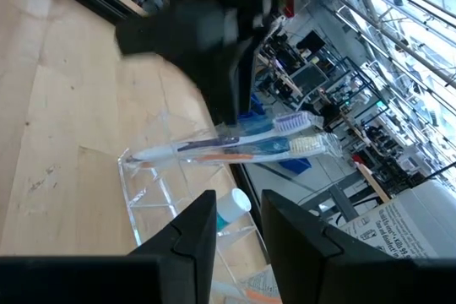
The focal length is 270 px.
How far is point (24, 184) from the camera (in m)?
0.203
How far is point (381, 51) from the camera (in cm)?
429.7
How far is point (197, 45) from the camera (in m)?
0.134
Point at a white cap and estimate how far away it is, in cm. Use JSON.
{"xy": [233, 205], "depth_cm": 21.6}
